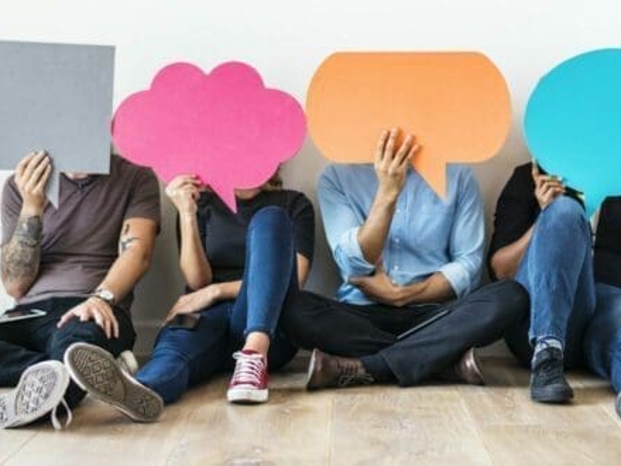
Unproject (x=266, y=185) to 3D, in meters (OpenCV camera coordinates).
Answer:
(-0.11, -0.12, 2.43)

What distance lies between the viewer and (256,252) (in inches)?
82.7

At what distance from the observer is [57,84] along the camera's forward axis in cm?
221

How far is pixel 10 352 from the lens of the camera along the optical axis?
2114 mm

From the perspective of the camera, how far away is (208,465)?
1.57 m

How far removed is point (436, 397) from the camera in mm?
2056

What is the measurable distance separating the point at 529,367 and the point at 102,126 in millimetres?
1210

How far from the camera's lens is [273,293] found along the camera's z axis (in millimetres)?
2095

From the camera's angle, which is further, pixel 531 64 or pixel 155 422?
pixel 531 64

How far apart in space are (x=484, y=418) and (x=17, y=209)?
1.22 m

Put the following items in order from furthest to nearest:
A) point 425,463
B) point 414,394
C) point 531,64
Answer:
point 531,64 > point 414,394 > point 425,463

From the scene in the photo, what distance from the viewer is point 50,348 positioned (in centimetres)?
209

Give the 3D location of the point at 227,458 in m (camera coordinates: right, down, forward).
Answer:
(-0.14, 0.38, 1.61)

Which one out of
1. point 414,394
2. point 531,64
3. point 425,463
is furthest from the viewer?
point 531,64

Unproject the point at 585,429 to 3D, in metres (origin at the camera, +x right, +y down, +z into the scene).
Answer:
(0.52, 0.37, 1.78)

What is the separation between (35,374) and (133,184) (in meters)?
0.72

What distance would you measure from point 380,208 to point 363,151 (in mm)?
141

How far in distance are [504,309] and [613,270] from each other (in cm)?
43

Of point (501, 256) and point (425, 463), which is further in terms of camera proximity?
point (501, 256)

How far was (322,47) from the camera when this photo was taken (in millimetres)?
2547

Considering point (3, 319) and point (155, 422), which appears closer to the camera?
point (155, 422)

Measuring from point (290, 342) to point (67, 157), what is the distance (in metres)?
0.68

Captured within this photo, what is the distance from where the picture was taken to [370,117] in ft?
7.29
